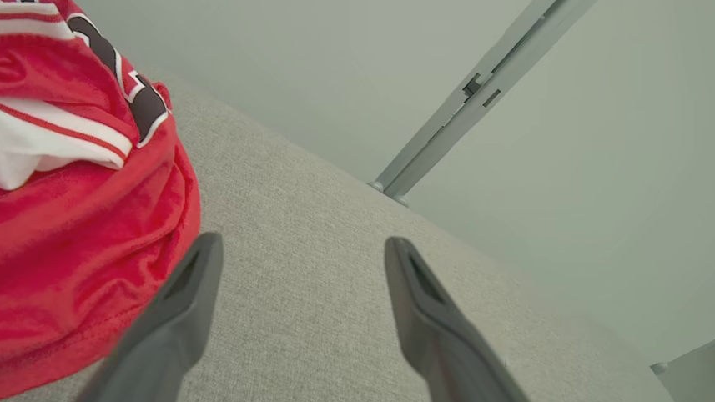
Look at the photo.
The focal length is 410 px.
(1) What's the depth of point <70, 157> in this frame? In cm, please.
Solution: 15.5
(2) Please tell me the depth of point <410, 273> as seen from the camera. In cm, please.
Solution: 9.4
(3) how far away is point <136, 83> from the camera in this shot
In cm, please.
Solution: 19.2
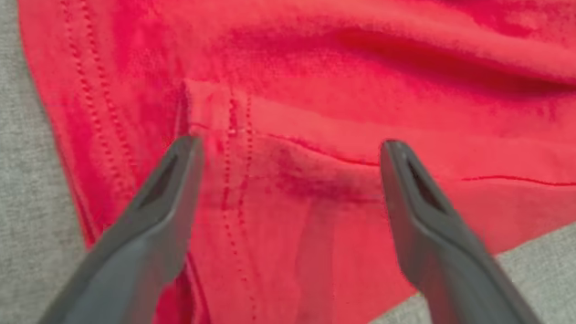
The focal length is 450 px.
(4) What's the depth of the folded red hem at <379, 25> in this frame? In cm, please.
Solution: 14.6
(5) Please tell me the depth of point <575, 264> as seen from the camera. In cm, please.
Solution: 18.6
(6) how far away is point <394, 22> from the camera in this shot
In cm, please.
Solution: 14.8
